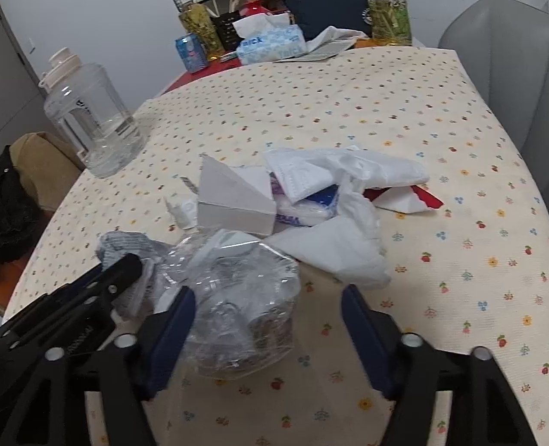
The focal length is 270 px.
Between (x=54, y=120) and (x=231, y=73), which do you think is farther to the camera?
(x=231, y=73)

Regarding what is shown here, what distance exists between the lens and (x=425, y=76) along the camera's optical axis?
0.31 meters

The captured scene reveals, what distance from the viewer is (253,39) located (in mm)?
447

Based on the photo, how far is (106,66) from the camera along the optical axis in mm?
934

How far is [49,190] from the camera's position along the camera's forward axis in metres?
0.46

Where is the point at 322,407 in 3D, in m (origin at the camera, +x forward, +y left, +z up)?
(0.120, -0.028, -0.102)

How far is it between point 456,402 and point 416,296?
95 millimetres

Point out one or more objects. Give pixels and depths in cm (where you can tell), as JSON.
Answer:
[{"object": "white carton", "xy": [233, 200], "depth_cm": 15.3}, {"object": "clear plastic wrap", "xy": [233, 304]}]

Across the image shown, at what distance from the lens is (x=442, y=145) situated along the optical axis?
21.2 cm

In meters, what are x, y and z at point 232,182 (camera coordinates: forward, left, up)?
(0.154, 0.025, 0.024)

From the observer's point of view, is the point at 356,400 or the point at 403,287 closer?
the point at 356,400

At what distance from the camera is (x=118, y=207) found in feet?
0.98

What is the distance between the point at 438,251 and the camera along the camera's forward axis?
0.512 feet

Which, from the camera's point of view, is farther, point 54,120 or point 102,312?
point 54,120

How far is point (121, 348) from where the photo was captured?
66 millimetres

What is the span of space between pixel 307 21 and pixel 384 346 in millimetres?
638

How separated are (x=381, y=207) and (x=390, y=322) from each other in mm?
120

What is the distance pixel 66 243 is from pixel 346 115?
0.41m
